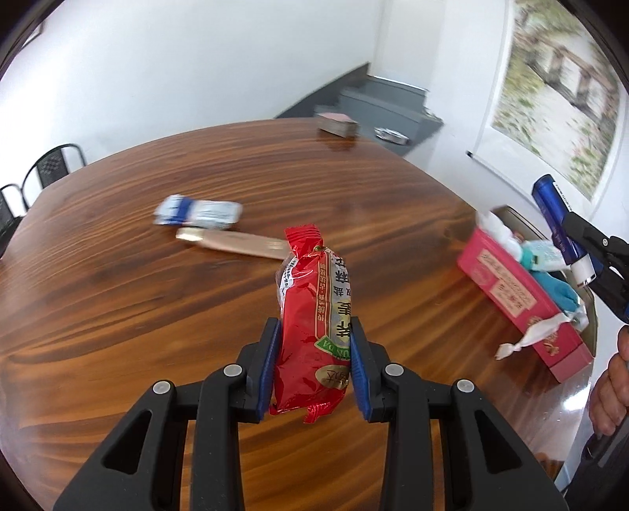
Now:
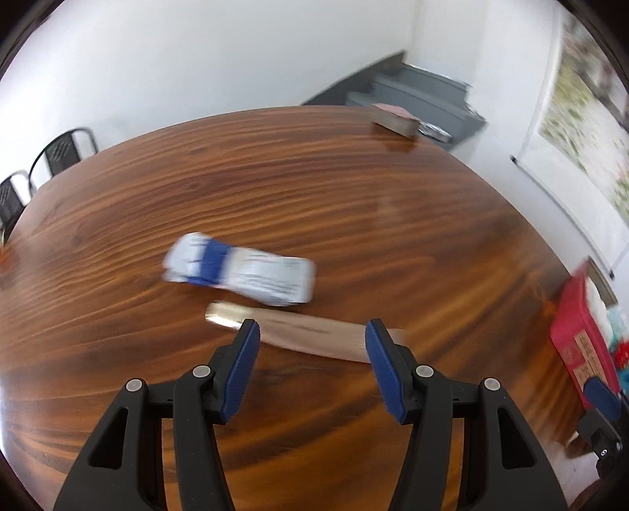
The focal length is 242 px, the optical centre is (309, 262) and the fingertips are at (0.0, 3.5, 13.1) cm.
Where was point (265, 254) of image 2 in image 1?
[214, 201]
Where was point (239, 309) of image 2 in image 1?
[197, 229]
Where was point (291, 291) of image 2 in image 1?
[227, 217]
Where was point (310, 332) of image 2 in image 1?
[236, 238]
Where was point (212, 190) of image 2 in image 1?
[189, 179]
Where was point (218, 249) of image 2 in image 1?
[187, 201]
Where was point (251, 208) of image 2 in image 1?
[214, 187]
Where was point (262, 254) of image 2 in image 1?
[212, 201]
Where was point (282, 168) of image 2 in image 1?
[240, 163]
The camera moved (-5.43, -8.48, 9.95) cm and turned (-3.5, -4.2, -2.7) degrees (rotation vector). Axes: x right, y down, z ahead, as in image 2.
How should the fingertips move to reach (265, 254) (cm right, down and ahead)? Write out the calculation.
Same point in image 1: (214, 201)
Lens distortion: too large to triangulate
Depth ≈ 15.8 cm
Right of the camera = (x - centre x) × depth / focal length = (265 - 309) × 15.8 / 242 = -2.9 cm
Down from the camera = (y - centre y) × depth / focal length = (254 - 262) × 15.8 / 242 = -0.5 cm
Offset = (right, down, depth) - fingertips = (-2.9, -0.5, 15.8) - (0.0, 3.5, 13.1) = (-2.9, -4.0, 2.7) cm
Between the fingers? no
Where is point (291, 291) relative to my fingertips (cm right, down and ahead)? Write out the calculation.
Same point in image 1: (227, 217)
Lens distortion: small
Corrected for the turn = (227, 217) rotated by (3.5, 4.2, 2.7) degrees = (248, 199)
Shift in y = 199 - 291 = -92 px
Pixels from centre = 199 - 262 = -63 px
Depth = (focal length × move down - pixels from centre × move ahead) / shift = (242 × (-8.48) - (-63) × 9.95) / (-92) = (-2052.16 - (-626.85)) / (-92) = -1425.31 / (-92) = 15.5 cm
Right of the camera = (x - centre x) × depth / focal length = (291 - 309) × 15.5 / 242 = -1.2 cm
Down from the camera = (y - centre y) × depth / focal length = (291 - 262) × 15.5 / 242 = 1.9 cm
Offset = (right, down, depth) - fingertips = (-1.2, 1.9, 15.5) - (0.0, 3.5, 13.1) = (-1.2, -1.6, 2.4) cm
Between the fingers? no
